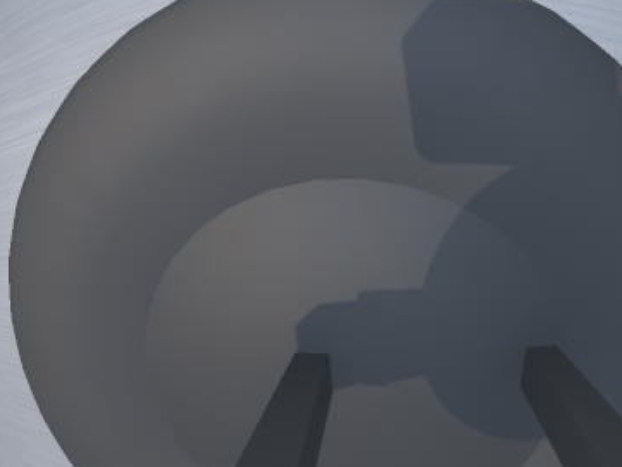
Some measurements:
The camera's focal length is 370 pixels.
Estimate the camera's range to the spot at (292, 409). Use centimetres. About 7.0 cm.
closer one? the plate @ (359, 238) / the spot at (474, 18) The spot at (474, 18).
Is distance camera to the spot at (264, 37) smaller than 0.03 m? No.
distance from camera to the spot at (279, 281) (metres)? About 0.091 m.
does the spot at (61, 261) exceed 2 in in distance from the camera Yes.
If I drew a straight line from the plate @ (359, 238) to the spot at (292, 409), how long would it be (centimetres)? About 4.1 cm.
